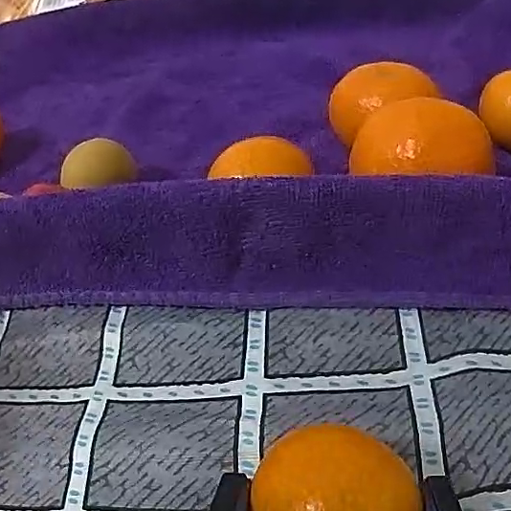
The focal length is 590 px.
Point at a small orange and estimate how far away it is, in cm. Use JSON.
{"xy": [336, 503], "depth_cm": 10.1}
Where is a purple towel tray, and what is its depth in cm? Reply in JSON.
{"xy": [227, 245], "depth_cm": 15.2}
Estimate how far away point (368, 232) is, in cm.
14.8
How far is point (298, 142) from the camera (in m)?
0.21
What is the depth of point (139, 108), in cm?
24.2
